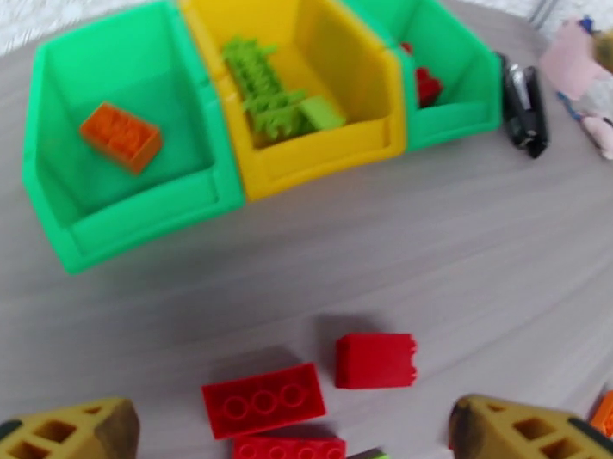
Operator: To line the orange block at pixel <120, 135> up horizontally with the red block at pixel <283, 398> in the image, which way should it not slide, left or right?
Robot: Left
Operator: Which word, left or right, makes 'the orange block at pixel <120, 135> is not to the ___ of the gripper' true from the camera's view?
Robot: Right
